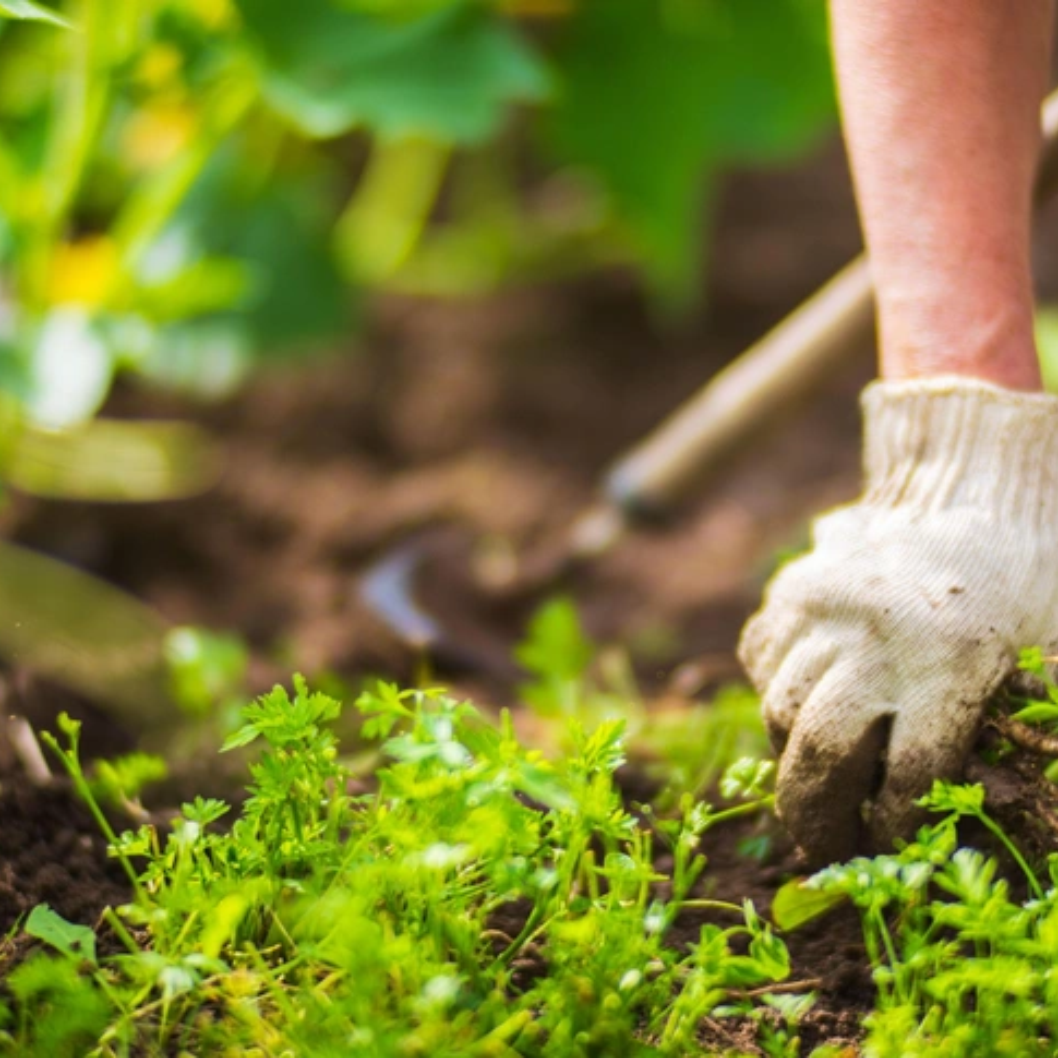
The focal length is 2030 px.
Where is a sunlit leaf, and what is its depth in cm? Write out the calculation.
Pixel: (68, 369)
Opposite edges: (59, 426), (77, 308)
Size in pixels = √((77 − 59)² + (426 − 308)²) = 119 px
True size ≈ 6.6 cm
Depth = focal length × true size ÷ size in pixels = 2030 × 6.6 ÷ 119 = 112.6 cm
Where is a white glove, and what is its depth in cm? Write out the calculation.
Pixel: (912, 605)
Opposite edges: (803, 849), (1013, 391)
Size in pixels = √((1013 − 803)² + (849 − 391)²) = 504 px
True size ≈ 18.4 cm
Depth = focal length × true size ÷ size in pixels = 2030 × 18.4 ÷ 504 = 74.1 cm
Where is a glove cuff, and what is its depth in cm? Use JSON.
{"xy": [967, 448], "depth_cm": 74.8}
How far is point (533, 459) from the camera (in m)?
1.439
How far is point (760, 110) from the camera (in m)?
1.403
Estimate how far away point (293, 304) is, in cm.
138.2
